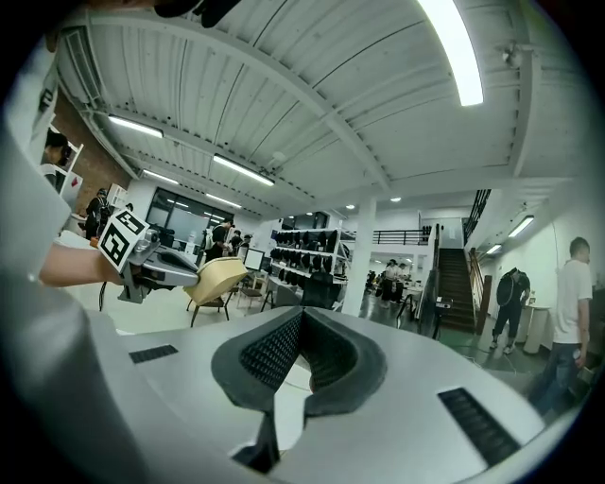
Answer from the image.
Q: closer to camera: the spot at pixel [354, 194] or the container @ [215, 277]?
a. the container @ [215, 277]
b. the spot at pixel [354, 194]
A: a.
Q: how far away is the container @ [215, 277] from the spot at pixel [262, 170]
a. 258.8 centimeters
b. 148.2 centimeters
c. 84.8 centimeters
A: a.
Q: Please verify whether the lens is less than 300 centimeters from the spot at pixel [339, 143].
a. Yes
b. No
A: a.
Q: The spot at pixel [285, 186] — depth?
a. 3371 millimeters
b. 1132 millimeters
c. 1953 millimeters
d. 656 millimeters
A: a.
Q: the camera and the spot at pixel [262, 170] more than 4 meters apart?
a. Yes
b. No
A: b.
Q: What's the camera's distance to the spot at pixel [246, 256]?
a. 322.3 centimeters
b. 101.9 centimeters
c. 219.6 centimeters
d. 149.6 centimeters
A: a.
